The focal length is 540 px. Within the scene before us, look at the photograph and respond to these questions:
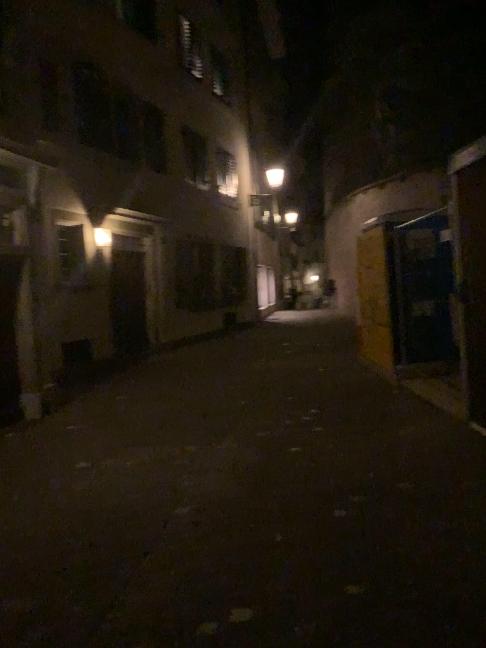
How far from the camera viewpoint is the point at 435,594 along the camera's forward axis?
254 cm

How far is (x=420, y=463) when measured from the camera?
4223mm

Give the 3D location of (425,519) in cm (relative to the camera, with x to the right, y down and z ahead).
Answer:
(112, 123, 330)

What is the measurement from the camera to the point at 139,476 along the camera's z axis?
4348mm

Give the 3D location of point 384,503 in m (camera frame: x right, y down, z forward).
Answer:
(0.94, 1.23, 3.55)

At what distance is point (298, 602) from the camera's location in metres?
2.57

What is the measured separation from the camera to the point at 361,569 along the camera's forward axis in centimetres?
281

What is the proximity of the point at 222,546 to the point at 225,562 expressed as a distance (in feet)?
0.56

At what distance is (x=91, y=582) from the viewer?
288cm

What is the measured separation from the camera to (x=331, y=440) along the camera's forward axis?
4.98 m

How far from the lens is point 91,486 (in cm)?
416

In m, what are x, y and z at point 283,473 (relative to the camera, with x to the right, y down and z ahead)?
(0.33, 1.22, 4.23)

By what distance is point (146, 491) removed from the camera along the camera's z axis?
4.05m

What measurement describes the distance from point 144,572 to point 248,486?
4.04 ft
